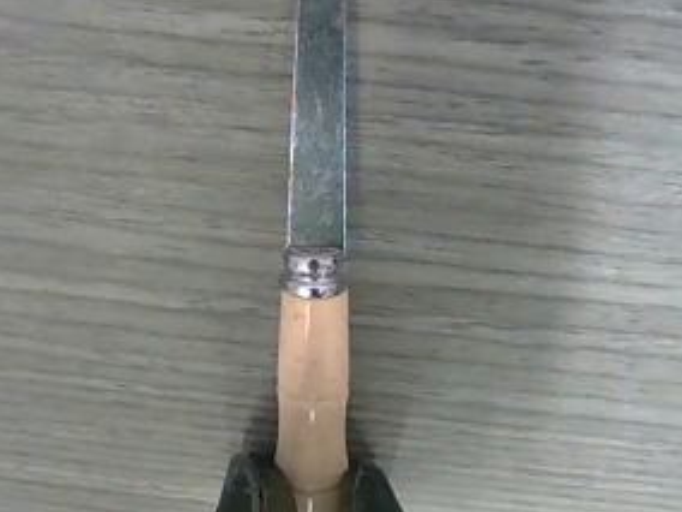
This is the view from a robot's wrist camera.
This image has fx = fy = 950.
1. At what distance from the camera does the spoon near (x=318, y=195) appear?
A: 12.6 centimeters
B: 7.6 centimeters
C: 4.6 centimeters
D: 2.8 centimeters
A
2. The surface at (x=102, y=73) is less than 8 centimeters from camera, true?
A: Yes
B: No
B
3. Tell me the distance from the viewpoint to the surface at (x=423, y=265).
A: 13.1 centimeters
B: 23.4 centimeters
A
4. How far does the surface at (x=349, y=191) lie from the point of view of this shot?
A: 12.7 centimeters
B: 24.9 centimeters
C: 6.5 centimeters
A
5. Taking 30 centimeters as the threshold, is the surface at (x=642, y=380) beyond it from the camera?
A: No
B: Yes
A
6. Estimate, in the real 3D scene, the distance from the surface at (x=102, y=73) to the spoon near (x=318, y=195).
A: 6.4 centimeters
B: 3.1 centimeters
B
